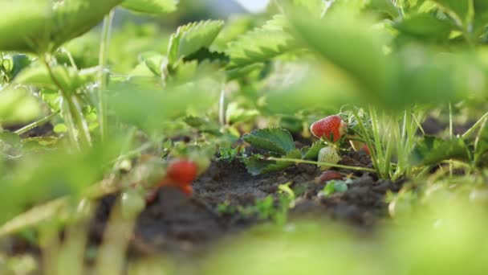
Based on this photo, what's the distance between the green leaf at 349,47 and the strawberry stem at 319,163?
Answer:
0.194m
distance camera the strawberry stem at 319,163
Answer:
0.707m
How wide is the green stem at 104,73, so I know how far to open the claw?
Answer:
0.005m
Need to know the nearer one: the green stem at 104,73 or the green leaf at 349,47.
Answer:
the green leaf
